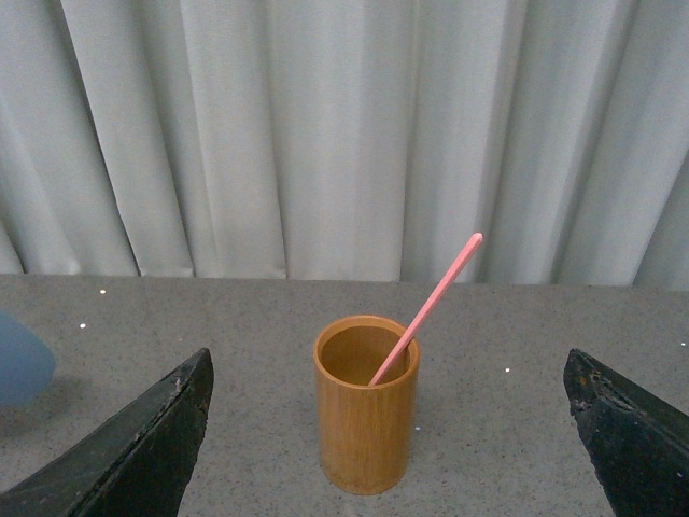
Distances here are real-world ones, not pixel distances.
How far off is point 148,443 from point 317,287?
55.0 centimetres

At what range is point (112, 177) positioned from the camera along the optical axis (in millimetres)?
550

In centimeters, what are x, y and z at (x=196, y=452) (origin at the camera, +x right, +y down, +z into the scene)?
(-3.2, 4.0, 9.1)

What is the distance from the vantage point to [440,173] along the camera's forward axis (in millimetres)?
583

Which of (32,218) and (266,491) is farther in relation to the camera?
(32,218)

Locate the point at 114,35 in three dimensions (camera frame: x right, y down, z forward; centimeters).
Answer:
(-25.5, -25.3, 46.9)

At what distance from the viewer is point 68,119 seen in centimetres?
52.5

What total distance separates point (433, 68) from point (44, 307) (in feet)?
1.973

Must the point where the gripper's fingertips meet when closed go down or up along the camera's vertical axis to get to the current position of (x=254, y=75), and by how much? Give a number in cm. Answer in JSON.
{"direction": "up", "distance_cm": 24.2}

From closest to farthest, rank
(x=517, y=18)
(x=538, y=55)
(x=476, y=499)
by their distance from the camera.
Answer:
(x=476, y=499) < (x=517, y=18) < (x=538, y=55)

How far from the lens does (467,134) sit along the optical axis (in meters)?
0.539

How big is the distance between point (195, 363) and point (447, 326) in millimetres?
489

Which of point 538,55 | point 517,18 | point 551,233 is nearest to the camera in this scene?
point 517,18

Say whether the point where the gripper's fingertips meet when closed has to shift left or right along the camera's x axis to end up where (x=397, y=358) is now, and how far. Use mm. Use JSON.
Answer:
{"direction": "right", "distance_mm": 35}

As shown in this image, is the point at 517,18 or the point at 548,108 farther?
the point at 548,108

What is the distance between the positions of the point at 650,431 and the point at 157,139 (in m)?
0.583

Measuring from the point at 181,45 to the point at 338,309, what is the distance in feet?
1.237

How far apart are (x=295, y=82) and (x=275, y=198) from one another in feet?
0.494

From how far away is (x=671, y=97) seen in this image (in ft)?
1.689

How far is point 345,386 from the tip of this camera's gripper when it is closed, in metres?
0.208

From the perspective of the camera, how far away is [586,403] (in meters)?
0.092

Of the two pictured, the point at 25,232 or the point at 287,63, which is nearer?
the point at 287,63

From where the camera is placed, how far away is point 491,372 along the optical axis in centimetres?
48.0

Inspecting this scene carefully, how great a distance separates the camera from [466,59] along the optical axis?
50.0cm

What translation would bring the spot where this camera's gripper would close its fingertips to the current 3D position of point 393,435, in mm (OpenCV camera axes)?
(29, 109, 226)

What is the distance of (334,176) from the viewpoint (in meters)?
0.567

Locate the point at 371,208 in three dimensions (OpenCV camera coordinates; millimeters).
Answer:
(36, -75, 581)
